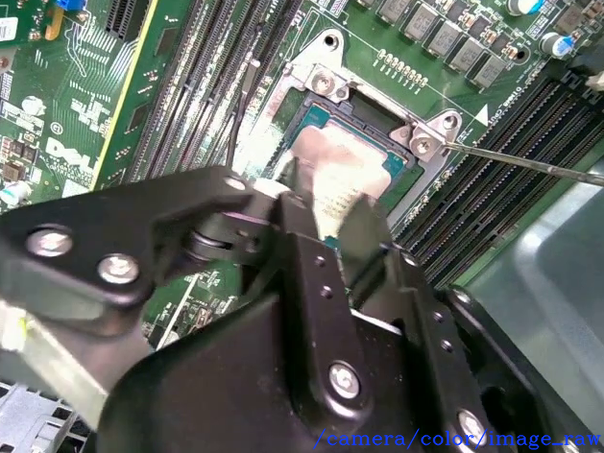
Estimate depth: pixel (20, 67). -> 0.148 meters
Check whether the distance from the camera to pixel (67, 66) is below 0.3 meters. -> yes
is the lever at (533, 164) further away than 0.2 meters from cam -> no
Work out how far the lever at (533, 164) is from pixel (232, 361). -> 0.103 meters
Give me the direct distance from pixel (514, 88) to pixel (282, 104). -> 0.089 meters
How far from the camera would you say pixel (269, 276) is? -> 0.099 meters
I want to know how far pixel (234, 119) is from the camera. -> 0.153 meters
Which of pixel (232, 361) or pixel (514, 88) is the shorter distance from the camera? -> pixel (232, 361)
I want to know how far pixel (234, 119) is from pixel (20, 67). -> 0.087 meters
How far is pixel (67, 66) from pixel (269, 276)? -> 0.122 meters
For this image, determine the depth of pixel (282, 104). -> 0.149 meters
